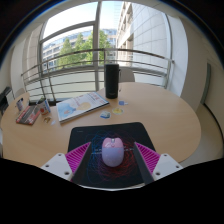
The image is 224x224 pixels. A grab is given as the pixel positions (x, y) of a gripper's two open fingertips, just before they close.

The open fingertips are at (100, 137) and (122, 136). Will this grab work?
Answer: No

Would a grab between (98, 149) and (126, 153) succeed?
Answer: Yes

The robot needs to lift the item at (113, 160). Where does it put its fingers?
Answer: [[98, 152], [126, 152]]

